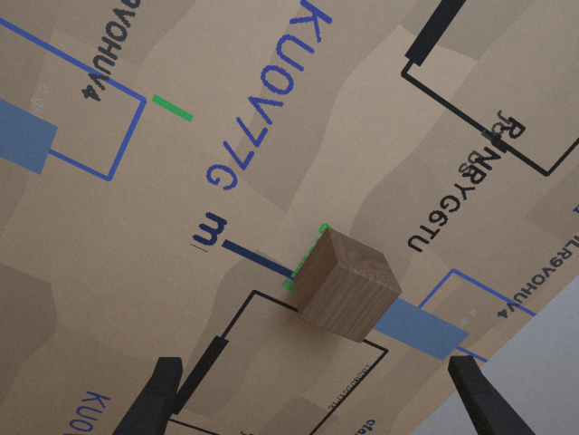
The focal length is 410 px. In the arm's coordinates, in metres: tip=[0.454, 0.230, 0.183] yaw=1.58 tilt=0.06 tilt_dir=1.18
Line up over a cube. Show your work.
Cube: pixel (345, 286)
Spot straight below the gripper: (296, 238)
Gap right in the image ~ 0.022 m
Gap up in the image ~ -0.006 m
Image right, in the arm's axes = (cos(yaw), sin(yaw)) = (cos(1.58), sin(1.58)) = (-0.009, 1.000)
Image up, in the arm's axes = (-sin(yaw), cos(yaw)) = (-1.000, -0.009)
Move = gap right * image right + gap up * image up = 0.022 * (-0.009, 1.000) + (-0.006) * (-1.000, -0.009) = (0.006, 0.022) m
New position = tip + move = (0.454, 0.230) + (0.006, 0.022) = (0.460, 0.252) m
Length of the move = sqrt(0.006**2 + 0.022**2) = 0.023 m
Already lined up (within 0.02 m)? 0.023 >= 0.02, so no
